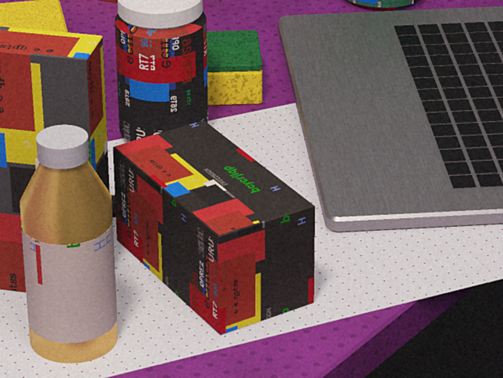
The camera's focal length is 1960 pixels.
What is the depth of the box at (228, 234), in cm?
129.3
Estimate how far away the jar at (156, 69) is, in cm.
139.4
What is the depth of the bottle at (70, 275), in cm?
121.1
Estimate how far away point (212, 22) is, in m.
1.613
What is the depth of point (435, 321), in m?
2.458
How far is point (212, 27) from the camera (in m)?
1.604
